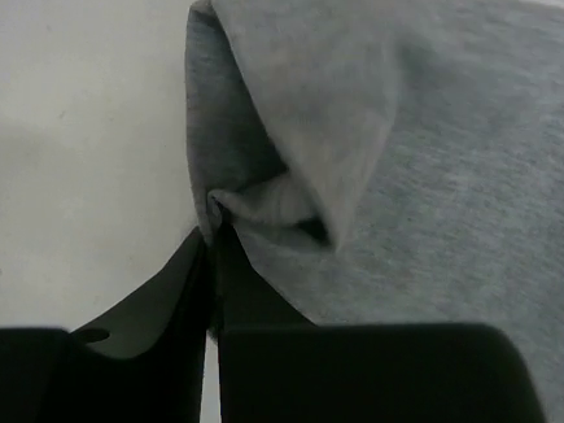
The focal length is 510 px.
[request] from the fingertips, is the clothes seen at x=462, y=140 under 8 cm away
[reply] no
